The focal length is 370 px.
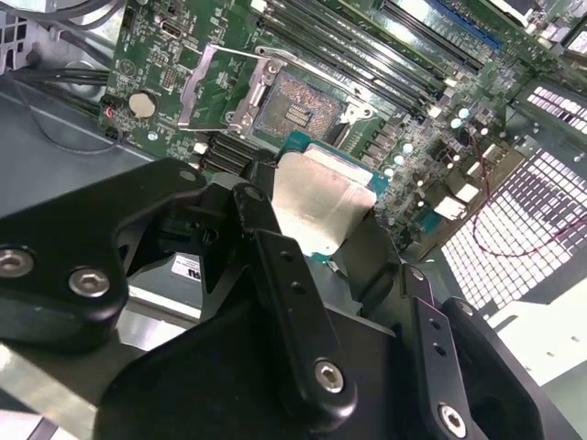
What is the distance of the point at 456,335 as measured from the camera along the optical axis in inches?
4.13

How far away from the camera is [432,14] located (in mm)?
251

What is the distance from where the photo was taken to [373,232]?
0.14 m

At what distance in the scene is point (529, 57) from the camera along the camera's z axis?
230mm

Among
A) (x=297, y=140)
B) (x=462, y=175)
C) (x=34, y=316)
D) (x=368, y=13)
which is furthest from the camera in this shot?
(x=462, y=175)

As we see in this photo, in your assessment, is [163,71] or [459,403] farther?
[163,71]

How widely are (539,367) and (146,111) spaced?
620 mm

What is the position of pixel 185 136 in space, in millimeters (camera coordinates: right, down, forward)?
(-89, -69, 305)

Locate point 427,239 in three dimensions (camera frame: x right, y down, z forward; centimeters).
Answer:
(12.8, 2.0, 34.2)

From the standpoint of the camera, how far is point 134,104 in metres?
0.28

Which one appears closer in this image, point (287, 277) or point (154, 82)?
point (287, 277)

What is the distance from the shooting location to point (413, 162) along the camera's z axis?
0.32m

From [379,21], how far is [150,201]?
0.23 meters

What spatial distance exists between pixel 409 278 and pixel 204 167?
238 mm

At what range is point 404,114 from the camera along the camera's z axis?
292 millimetres

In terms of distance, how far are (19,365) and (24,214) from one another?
0.087 feet

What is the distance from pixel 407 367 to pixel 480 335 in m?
0.03

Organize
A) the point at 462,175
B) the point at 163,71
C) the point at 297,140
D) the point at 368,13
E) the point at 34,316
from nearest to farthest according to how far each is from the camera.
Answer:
the point at 34,316
the point at 297,140
the point at 368,13
the point at 163,71
the point at 462,175

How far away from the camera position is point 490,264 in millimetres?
267

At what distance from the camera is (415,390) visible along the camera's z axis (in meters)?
0.07

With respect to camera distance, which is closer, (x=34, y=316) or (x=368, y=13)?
(x=34, y=316)

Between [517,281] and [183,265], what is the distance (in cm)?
22.2

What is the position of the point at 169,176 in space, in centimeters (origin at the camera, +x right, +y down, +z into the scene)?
(-3.3, -1.1, 9.8)
